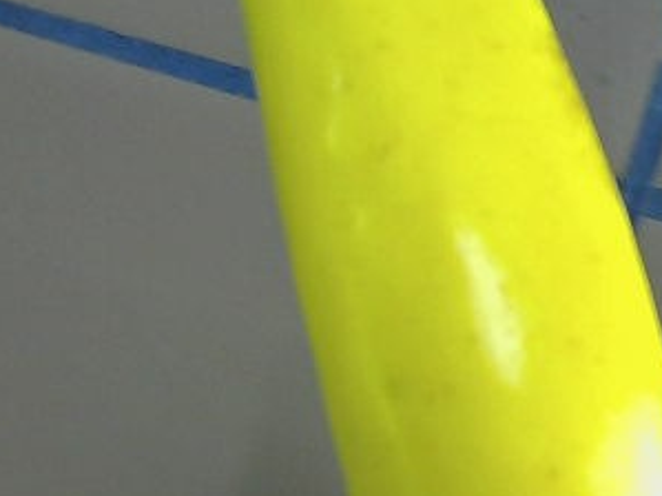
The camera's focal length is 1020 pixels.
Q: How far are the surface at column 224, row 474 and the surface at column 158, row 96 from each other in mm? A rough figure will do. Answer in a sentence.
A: They're about 140 mm apart.
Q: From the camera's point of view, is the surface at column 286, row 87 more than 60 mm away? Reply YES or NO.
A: YES
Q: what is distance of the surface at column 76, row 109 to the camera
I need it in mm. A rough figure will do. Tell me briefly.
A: Approximately 397 mm.
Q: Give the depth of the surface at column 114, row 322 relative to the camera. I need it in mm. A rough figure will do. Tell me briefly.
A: Estimated at 375 mm.
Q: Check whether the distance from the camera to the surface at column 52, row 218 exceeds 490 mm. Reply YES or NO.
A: NO
